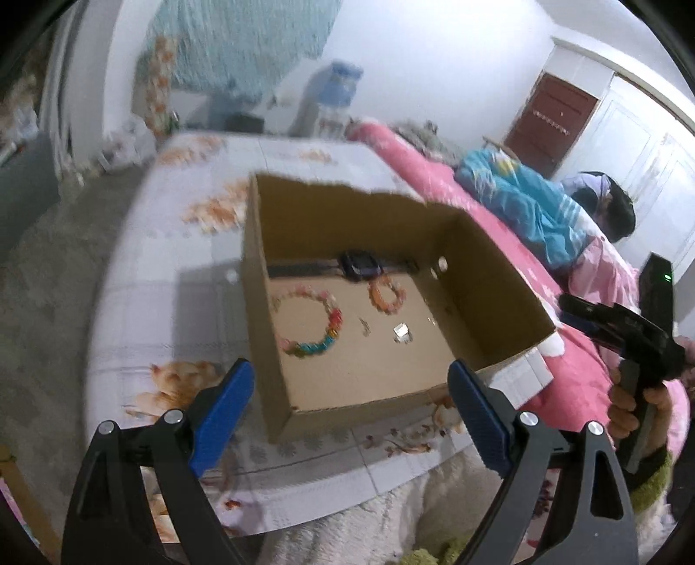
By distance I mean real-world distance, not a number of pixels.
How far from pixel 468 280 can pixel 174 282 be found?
37.5cm

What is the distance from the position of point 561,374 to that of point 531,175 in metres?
0.706

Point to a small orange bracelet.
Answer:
[386,296]

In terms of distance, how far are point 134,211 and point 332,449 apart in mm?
398

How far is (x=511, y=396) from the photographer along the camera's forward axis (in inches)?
11.74

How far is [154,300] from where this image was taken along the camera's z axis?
0.220m

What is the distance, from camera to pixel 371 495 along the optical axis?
0.591ft

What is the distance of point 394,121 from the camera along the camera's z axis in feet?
6.601

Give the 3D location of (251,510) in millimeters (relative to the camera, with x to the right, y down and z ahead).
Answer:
(-73, 164, 142)

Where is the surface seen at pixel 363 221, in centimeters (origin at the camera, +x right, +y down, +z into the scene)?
(1.8, -8.7, 31.4)

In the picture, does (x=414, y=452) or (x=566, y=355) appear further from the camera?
(x=566, y=355)

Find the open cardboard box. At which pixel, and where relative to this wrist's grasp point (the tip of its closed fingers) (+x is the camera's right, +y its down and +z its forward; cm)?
[478, 278], offset (17.9, -5.5, 20.7)

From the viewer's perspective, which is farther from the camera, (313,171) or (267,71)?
(267,71)

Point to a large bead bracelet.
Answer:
(311, 324)

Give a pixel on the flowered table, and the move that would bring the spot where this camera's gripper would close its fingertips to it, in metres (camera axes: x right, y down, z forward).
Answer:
(173, 304), offset (-0.176, -0.023, 0.098)

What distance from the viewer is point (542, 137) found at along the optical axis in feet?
6.234

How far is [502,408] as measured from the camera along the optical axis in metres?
0.072

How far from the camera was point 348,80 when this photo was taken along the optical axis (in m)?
1.455

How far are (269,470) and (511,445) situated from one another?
18.3 centimetres

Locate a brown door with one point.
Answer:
(549, 117)

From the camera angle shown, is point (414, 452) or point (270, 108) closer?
point (414, 452)

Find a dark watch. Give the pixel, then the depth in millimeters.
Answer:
(358, 265), 338 millimeters

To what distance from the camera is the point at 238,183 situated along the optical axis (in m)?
0.405
